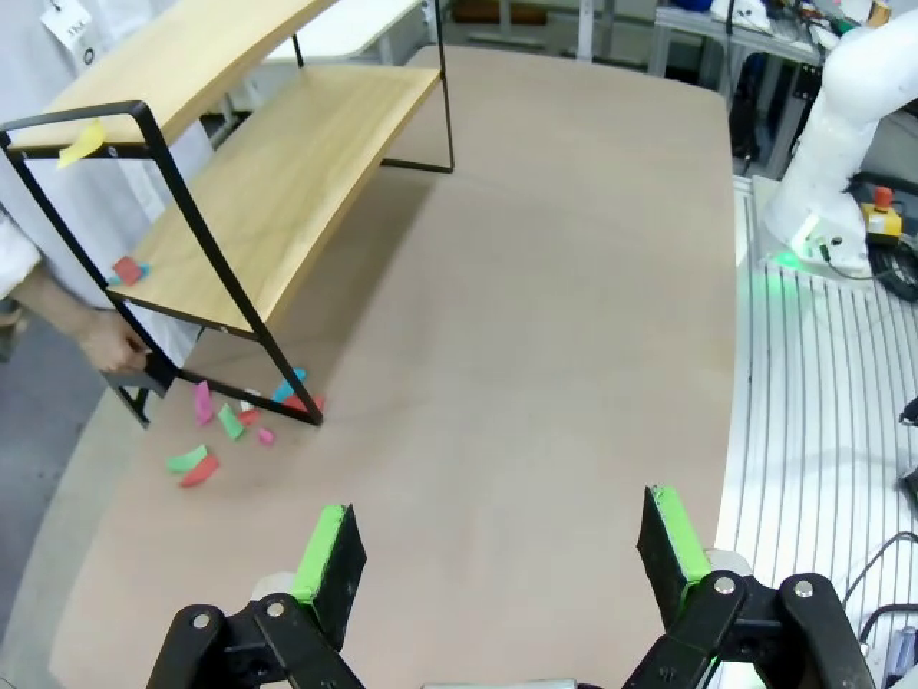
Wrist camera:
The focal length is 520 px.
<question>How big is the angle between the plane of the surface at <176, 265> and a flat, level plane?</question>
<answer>0 deg</answer>
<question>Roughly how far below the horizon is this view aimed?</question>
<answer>57 deg</answer>
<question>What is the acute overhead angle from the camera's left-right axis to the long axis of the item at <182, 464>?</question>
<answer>25 deg</answer>
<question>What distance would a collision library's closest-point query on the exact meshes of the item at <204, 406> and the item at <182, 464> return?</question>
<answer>3.0 cm</answer>
